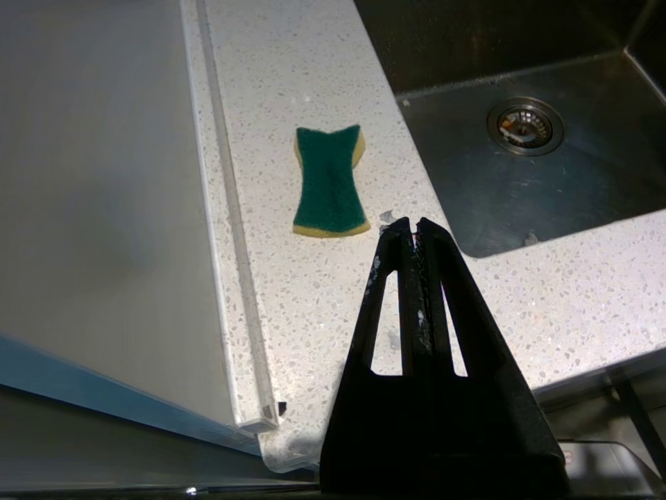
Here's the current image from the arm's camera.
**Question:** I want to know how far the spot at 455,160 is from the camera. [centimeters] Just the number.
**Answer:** 65.6

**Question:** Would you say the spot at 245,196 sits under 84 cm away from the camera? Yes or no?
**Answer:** yes

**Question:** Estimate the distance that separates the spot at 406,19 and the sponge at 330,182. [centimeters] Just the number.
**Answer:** 36.0

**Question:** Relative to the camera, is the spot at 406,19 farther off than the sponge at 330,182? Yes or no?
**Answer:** yes

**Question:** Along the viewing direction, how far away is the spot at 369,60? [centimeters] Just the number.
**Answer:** 46.4

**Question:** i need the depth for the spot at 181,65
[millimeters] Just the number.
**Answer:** 373

